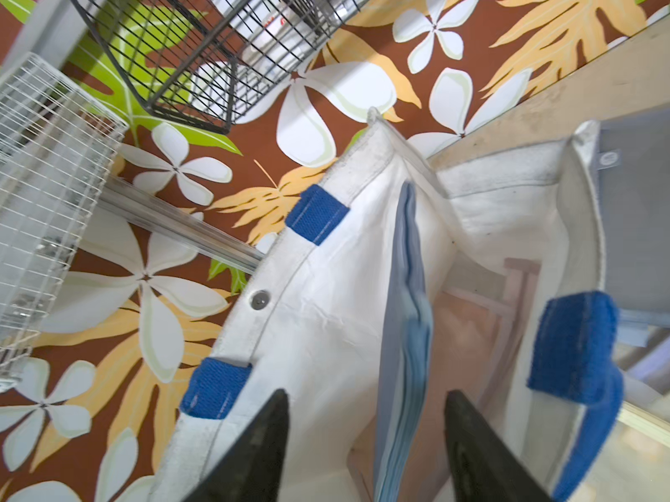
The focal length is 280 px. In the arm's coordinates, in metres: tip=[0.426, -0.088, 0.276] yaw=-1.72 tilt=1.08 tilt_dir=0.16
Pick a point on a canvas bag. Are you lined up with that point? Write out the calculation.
Canvas bag: pixel (327, 303)
Spot straight below the gripper: (492, 416)
Gap right in the picture ≈ -0.102 m
Gap up in the picture ≈ 0.085 m
Picture right, in the arm's axes = (cos(yaw), sin(yaw)) = (cos(-1.72), sin(-1.72)) = (-0.149, -0.989)
Picture up, in the arm's axes = (-sin(yaw), cos(yaw)) = (0.989, -0.149)
Move = gap right * picture right + gap up * picture up = -0.102 * (-0.149, -0.989) + 0.085 * (0.989, -0.149) = (0.099, 0.088) m
Goal = tip + move = (0.426, -0.088) + (0.099, 0.088) = (0.525, 0.000) m
Length of the move = sqrt(0.099^2 + 0.088^2) = 0.132 m
Lined up (within 0.02 m)? 0.132 >= 0.02, so no
